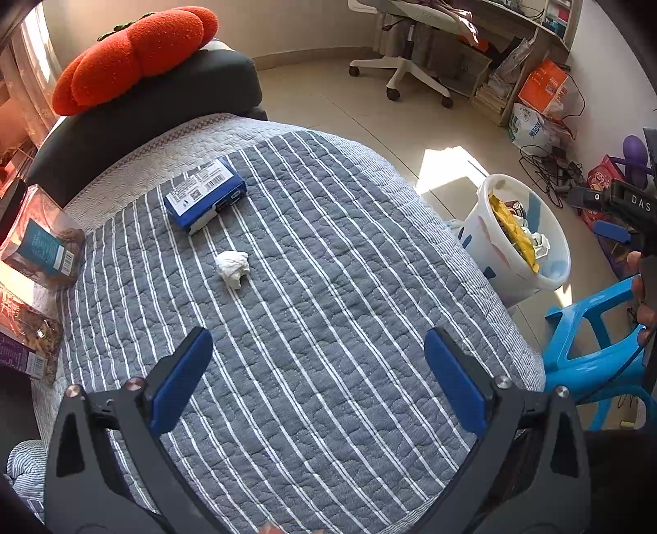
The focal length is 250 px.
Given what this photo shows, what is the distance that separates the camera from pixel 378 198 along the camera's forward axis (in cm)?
29.8

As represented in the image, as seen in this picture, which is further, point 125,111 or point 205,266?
point 125,111

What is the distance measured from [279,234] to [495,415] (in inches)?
9.97

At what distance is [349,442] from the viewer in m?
0.175

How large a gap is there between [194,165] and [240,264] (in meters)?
0.188

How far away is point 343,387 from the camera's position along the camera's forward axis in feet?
0.653

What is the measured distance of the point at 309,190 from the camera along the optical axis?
30.0 cm

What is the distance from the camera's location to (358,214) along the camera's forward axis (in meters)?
0.286

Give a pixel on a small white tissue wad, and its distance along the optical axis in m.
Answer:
[233, 267], 0.232 m

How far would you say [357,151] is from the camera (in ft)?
1.116

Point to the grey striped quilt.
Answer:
(311, 311)

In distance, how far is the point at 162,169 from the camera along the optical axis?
312 millimetres

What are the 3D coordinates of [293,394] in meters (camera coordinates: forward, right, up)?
(0.196, -0.021, -0.118)

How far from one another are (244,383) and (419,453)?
17.5 cm

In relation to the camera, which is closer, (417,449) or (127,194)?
(417,449)

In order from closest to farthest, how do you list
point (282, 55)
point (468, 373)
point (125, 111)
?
1. point (468, 373)
2. point (125, 111)
3. point (282, 55)

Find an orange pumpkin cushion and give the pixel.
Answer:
[136,49]

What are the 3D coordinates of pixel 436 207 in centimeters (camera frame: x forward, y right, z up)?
(65.9, 34.4, 14.6)

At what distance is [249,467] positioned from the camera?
16.0 centimetres

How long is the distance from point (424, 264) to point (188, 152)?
36.5 cm
